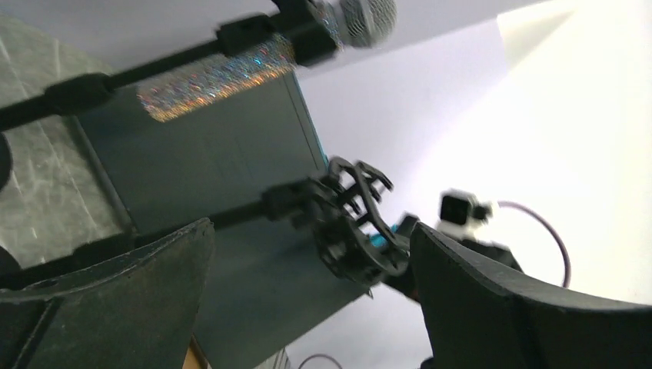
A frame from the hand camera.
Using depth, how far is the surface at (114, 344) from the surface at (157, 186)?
roughly 15.7 inches
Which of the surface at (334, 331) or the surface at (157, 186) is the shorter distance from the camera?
the surface at (157, 186)
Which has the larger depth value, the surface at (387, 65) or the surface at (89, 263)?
the surface at (387, 65)
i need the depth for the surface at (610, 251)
roughly 39.2 inches
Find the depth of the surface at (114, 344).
roughly 3.1 inches
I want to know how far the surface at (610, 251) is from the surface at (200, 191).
roughly 46.6 inches
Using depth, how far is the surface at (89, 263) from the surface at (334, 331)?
roughly 34.3 inches
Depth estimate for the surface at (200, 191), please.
roughly 18.2 inches
